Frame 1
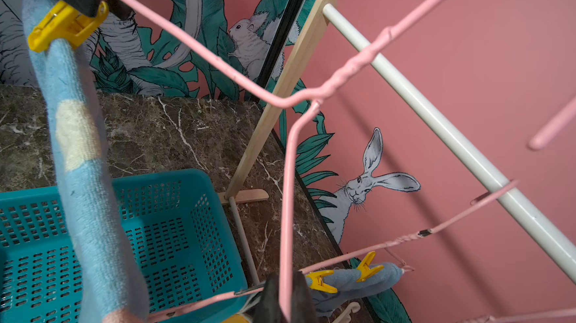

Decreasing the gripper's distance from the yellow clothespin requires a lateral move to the left.
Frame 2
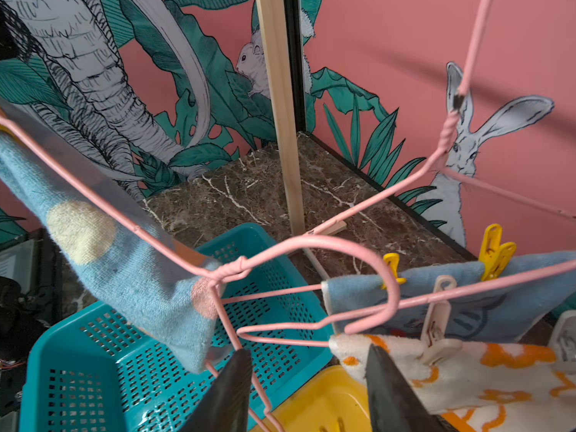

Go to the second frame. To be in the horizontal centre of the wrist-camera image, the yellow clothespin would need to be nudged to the left.
